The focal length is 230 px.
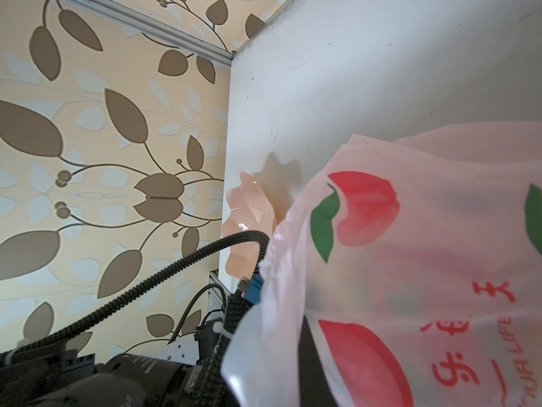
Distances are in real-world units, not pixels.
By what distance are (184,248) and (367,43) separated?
2.641 feet

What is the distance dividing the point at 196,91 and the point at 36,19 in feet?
1.280

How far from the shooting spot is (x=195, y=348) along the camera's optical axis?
1.602 ft

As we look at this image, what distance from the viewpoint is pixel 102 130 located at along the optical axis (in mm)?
701

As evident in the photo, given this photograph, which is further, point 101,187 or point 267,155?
point 101,187

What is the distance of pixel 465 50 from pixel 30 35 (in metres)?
0.914

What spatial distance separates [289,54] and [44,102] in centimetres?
64.4

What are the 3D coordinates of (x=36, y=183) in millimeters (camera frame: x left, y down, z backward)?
(609, -49, -644)

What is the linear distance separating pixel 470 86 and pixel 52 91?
893mm

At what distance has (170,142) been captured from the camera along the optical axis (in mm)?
799

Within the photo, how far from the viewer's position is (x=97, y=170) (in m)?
0.706

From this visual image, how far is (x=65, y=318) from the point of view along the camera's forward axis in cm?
71.2

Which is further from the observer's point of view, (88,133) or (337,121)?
(88,133)

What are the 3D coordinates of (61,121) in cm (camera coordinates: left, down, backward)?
(55.8, -20.4, -65.4)

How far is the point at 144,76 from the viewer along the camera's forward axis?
2.423 ft

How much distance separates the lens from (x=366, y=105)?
0.311 metres

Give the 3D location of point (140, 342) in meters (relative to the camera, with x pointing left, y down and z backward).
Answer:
(0.447, 0.447, -0.826)

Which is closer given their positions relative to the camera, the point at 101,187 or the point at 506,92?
the point at 506,92

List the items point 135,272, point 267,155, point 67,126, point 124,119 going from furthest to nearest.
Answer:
point 135,272 > point 124,119 > point 67,126 > point 267,155

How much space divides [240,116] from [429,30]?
1.707ft

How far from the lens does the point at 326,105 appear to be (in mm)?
376

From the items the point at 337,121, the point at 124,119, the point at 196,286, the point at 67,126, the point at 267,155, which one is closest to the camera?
the point at 337,121

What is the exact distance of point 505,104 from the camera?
0.190 m
